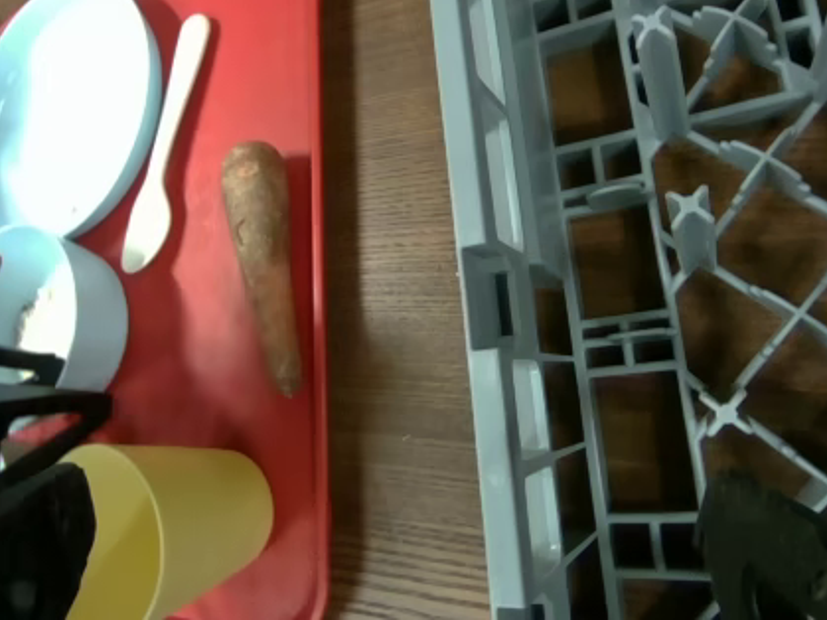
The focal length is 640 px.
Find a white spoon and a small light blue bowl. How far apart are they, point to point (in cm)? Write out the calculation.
White spoon: pixel (150, 214), depth: about 36.9 cm
Small light blue bowl: pixel (68, 105), depth: about 43.3 cm
Difference in the image plane: about 11.4 cm
Depth difference = 43.3 - 36.9 = 6.4 cm
Distance = sqrt(difference in the image plane^2 + depth difference^2) = sqrt(11.4^2 + 6.4^2) = 13.1 cm
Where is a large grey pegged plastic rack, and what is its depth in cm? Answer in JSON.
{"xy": [514, 18], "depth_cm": 25.4}
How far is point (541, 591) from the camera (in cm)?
17.3
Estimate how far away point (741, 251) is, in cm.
23.9
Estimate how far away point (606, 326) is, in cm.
24.4
